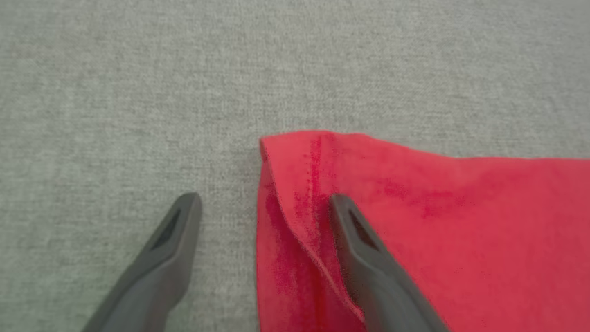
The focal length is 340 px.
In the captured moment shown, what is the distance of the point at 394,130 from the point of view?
138 millimetres

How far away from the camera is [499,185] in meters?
0.132

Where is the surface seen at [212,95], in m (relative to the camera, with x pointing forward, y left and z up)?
(0.130, 0.032, 0.027)

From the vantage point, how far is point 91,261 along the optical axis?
0.095 meters

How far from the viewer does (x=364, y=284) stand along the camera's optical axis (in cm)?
7.7

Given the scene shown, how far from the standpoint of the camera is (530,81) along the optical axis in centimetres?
16.8

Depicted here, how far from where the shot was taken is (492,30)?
0.183 metres

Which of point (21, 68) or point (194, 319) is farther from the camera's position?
point (21, 68)

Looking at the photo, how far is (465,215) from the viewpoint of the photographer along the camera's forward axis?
12.3 cm

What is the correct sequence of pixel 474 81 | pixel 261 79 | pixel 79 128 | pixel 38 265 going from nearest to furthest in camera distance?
pixel 38 265, pixel 79 128, pixel 261 79, pixel 474 81

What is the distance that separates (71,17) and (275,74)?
0.294 ft

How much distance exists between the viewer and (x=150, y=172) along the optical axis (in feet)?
0.363

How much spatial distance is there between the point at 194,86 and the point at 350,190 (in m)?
0.071

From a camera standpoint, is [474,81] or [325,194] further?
[474,81]

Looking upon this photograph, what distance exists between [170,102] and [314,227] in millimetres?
71

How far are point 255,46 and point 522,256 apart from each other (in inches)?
5.11

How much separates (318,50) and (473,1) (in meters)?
0.106

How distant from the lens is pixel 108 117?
0.118 metres

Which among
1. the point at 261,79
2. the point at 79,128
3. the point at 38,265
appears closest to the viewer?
the point at 38,265

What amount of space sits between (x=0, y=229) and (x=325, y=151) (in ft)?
0.348

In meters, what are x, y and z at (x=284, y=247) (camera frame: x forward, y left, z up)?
(0.106, 0.003, -0.026)

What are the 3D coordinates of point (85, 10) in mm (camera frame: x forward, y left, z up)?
(141, 90, 67)

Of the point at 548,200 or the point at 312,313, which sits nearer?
the point at 312,313
